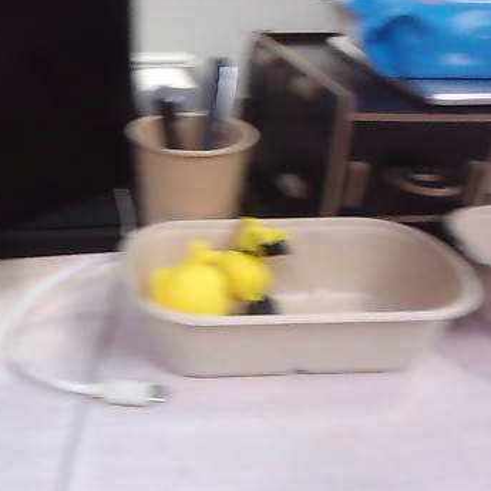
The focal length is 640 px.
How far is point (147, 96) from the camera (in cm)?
48.7
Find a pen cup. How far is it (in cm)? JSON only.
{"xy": [182, 185], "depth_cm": 37.8}
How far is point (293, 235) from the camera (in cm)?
38.5
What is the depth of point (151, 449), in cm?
29.9
